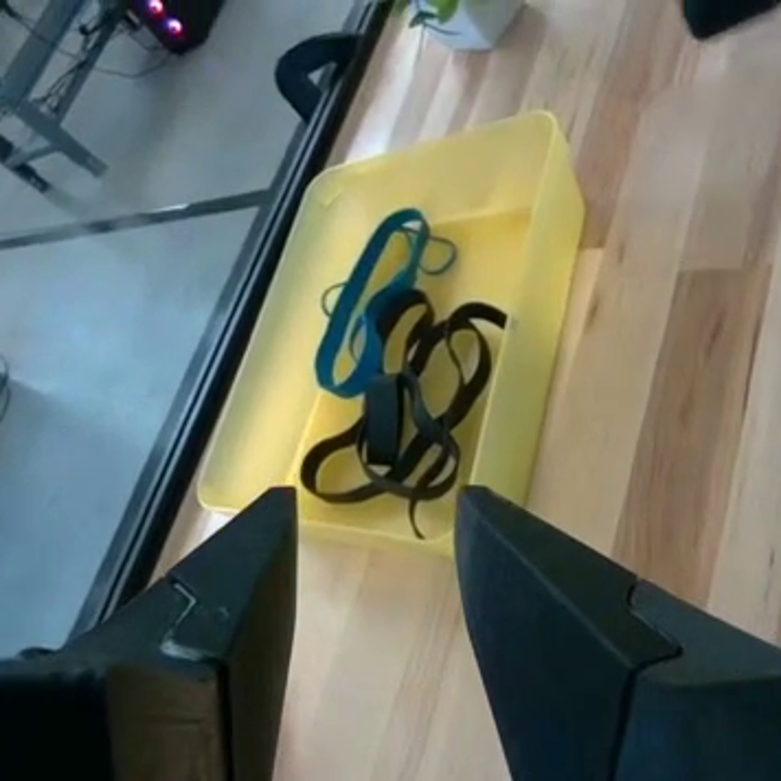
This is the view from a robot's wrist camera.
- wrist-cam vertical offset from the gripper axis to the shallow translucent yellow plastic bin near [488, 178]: up 3.4 cm
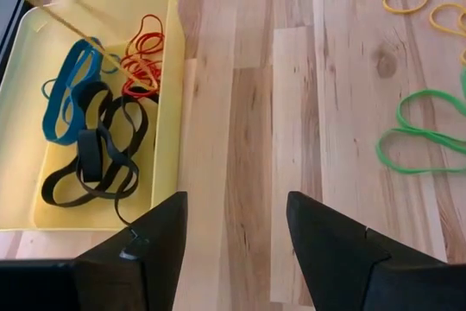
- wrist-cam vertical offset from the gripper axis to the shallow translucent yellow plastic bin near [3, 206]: down 8.8 cm
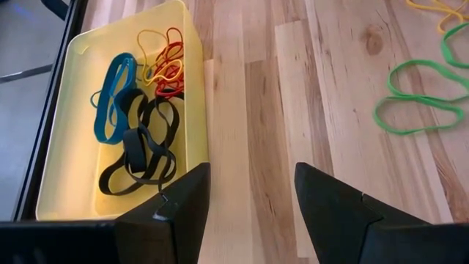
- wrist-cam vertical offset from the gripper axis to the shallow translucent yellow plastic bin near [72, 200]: down 12.3 cm
